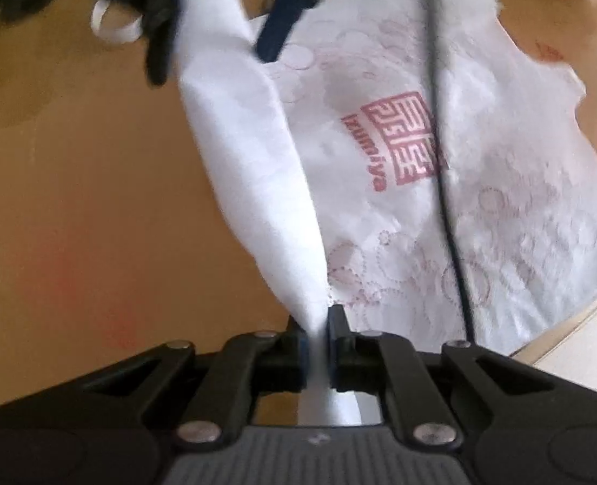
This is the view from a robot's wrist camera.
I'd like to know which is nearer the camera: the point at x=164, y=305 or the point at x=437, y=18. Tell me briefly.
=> Should be the point at x=164, y=305.
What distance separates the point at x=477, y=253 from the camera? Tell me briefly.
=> 21.4cm or so.
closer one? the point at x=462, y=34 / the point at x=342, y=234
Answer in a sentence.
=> The point at x=342, y=234 is in front.
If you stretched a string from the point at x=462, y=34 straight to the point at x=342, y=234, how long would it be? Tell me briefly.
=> 18.9cm
